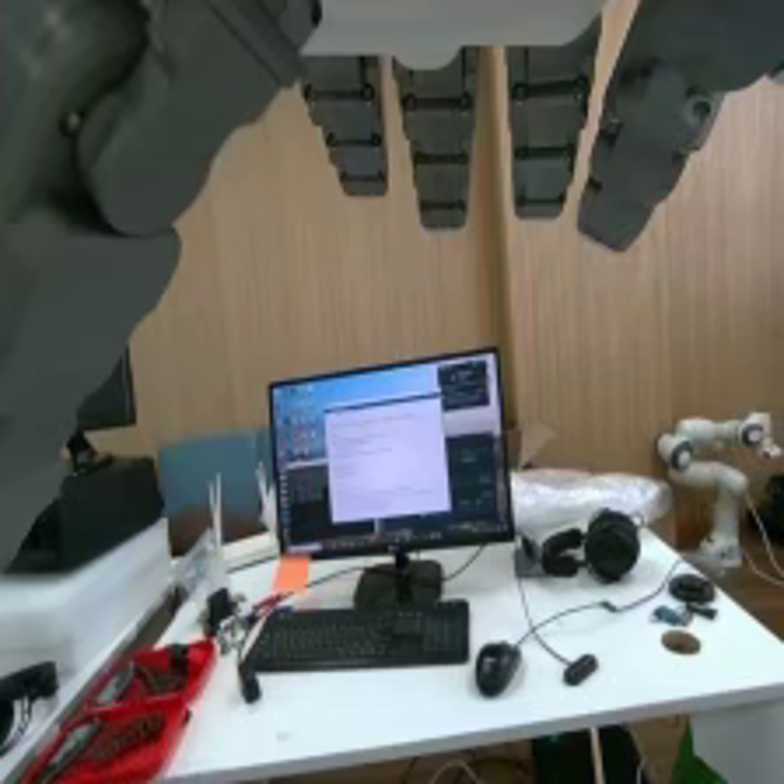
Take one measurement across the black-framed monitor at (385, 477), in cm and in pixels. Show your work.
Actual size ~ 52.0 cm
Edge pixels: (279, 486), (506, 468)
Apparent size = sqrt((506 - 279)**2 + (486 - 468)**2) = 228 px
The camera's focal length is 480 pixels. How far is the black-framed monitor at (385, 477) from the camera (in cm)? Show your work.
Distance from the camera = focal length * actual size / apparent size = 480 * 52.0 / 228 = 109.5 cm
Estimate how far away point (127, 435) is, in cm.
268.9
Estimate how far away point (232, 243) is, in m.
2.619
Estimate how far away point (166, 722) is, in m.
0.806
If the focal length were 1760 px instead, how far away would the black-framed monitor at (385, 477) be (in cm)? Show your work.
Distance from the camera = focal length * actual size / apparent size = 1760 * 52.0 / 228 = 401.4 cm
